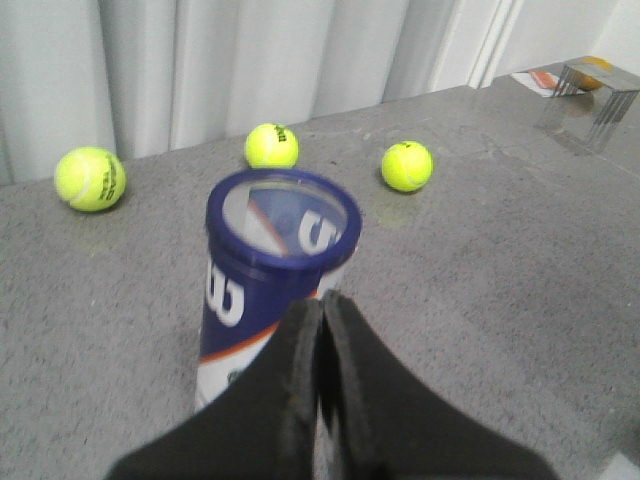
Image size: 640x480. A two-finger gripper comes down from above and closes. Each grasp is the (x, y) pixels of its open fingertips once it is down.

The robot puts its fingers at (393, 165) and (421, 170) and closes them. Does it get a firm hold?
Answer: No

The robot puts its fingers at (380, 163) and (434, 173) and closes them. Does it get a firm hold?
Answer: Yes

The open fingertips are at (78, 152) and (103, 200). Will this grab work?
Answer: No

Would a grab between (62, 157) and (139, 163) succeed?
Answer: No

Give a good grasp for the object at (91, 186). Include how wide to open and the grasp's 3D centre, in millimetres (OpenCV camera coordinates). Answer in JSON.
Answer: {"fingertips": [[46, 184], [135, 181]], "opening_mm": 81, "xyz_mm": [-231, -35, 500]}

